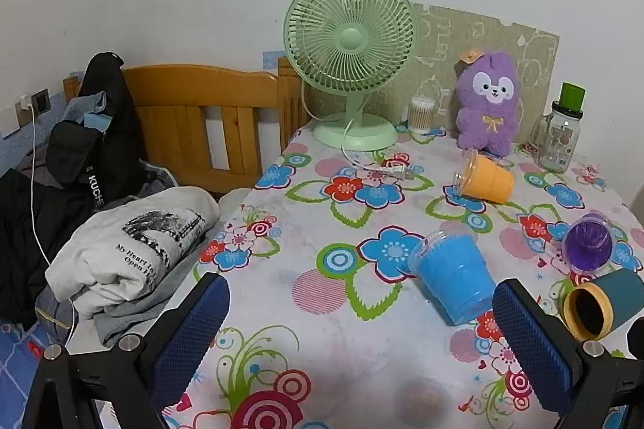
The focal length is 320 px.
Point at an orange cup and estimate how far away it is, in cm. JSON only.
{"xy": [485, 179], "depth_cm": 44.0}
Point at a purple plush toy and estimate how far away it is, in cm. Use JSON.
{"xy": [490, 101], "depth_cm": 58.9}
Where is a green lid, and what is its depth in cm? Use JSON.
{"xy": [573, 98], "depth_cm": 51.2}
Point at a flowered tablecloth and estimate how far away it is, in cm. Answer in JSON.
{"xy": [346, 320], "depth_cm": 28.3}
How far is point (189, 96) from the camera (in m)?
0.728
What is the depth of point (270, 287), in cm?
31.0
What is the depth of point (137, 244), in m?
0.415
